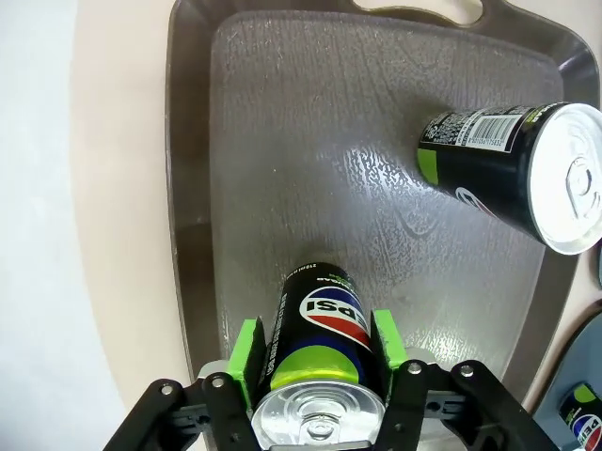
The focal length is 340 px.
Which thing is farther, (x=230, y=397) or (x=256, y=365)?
(x=256, y=365)

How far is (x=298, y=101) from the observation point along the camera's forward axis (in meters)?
0.188

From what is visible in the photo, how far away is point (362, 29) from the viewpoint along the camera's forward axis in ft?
0.568

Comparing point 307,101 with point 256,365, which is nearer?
point 256,365

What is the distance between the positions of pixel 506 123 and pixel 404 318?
167mm

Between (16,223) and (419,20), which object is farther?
(16,223)

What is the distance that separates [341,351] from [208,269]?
132mm

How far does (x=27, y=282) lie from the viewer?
0.746 feet

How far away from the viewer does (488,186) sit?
0.114 meters

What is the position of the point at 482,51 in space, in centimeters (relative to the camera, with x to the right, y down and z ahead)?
(11.3, -12.4, 17.6)

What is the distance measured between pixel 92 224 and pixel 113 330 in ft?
0.297

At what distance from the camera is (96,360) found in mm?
253

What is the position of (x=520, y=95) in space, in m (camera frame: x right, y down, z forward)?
(0.145, -0.100, 0.185)

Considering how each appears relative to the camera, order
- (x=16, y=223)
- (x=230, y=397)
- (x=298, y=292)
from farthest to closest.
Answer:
(x=16, y=223)
(x=298, y=292)
(x=230, y=397)

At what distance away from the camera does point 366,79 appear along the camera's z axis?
0.602 feet

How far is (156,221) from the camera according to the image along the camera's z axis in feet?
0.695

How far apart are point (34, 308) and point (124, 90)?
0.214m

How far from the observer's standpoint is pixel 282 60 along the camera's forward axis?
0.588ft

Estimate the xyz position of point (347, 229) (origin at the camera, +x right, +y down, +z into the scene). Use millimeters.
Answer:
(25, -8, 214)

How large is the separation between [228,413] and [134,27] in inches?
8.78

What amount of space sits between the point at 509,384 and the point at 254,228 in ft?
0.885

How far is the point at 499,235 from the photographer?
21.7cm

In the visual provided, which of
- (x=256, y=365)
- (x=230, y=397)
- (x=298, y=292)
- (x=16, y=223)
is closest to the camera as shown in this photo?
(x=230, y=397)
